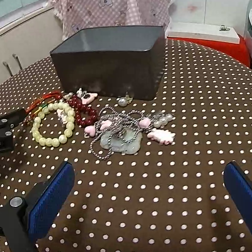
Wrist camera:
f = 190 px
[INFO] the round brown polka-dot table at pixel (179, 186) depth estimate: 148 millimeters
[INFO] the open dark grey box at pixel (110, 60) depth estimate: 207 millimeters
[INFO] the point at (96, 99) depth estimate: 250 millimeters
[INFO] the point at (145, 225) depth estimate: 130 millimeters
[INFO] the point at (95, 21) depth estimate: 931 millimeters
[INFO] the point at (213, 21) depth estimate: 1287 millimeters
